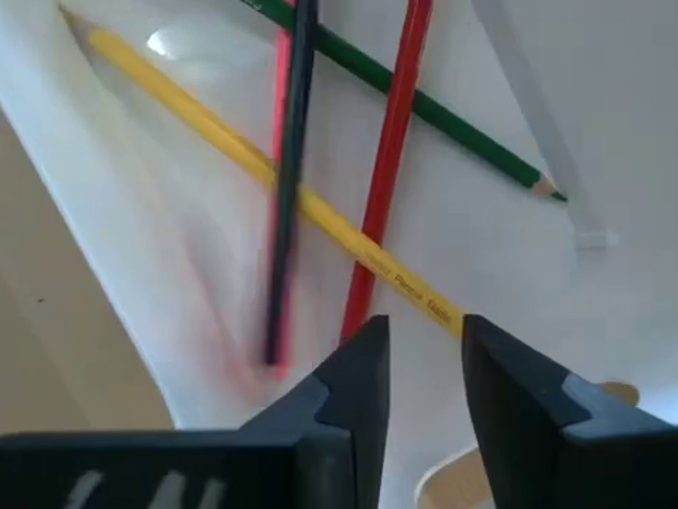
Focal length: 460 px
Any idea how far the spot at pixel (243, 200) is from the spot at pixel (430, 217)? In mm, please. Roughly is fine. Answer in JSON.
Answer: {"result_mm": 64}
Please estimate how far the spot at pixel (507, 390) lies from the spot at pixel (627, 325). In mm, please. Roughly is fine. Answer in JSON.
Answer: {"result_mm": 120}
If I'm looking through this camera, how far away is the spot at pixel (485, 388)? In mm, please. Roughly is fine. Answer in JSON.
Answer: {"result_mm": 86}
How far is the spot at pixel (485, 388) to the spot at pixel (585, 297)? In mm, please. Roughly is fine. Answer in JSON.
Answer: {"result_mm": 101}
